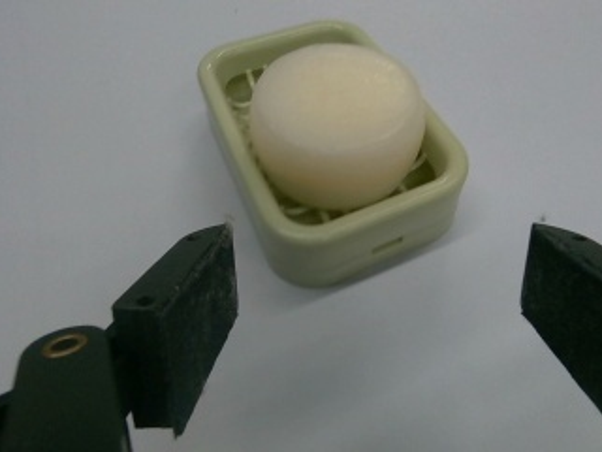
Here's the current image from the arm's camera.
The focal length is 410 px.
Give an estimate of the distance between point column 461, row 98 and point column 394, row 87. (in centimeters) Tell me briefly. ~9.1 cm
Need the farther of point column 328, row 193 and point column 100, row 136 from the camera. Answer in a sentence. The more distant is point column 100, row 136.
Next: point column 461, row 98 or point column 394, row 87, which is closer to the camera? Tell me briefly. Closer: point column 394, row 87
